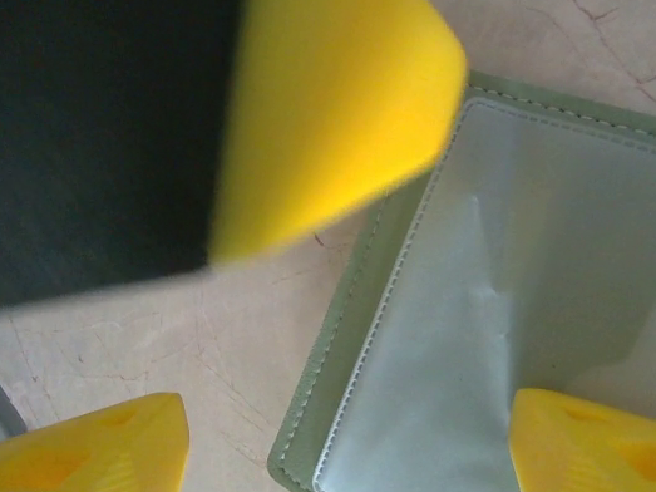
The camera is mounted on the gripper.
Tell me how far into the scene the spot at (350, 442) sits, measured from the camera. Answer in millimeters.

115 mm

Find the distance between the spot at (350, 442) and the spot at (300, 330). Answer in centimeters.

3.2 cm

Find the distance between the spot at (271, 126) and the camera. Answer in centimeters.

4.2 cm

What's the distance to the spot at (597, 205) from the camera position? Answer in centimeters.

8.8 cm

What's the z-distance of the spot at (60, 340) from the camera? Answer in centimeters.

20.0 cm

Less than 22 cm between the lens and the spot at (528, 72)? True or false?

true

